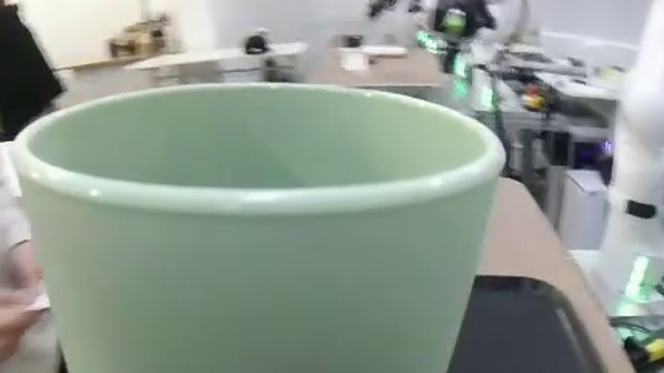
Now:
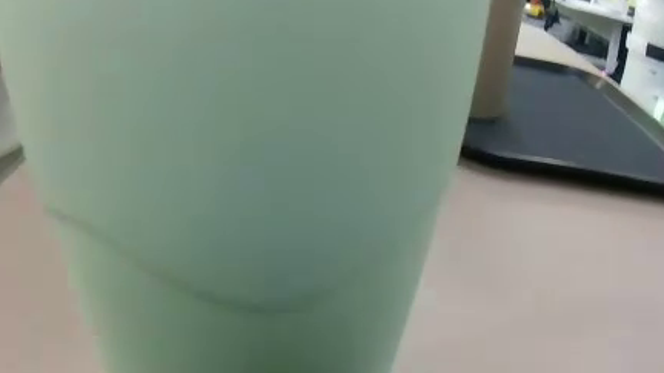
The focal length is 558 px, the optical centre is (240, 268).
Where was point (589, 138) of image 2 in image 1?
out of view
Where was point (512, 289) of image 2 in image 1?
out of view
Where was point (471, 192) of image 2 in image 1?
out of view
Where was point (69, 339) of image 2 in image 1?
out of view
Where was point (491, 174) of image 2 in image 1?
out of view
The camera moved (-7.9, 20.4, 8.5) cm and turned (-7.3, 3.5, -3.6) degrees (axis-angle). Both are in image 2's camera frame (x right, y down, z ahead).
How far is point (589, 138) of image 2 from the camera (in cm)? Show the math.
Match in image 1: out of view, so can't triangulate
Depth ~ 40.6 cm
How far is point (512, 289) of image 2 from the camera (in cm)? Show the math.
Match in image 1: out of view, so can't triangulate
Depth ~ 25.0 cm
